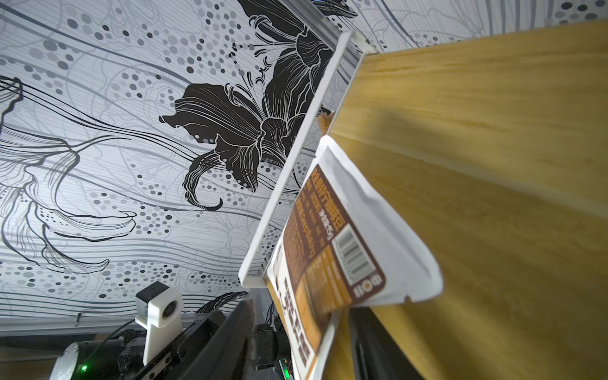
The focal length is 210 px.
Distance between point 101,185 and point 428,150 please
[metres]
Close to 0.712 m.
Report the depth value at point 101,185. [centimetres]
53.7 cm.
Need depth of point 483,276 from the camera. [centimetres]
Somewhere near 7.8 cm.
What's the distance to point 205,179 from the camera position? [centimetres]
Approximately 64.8 cm.
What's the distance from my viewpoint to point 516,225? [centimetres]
Somewhere near 7.5 cm.
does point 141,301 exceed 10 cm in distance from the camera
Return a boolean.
true
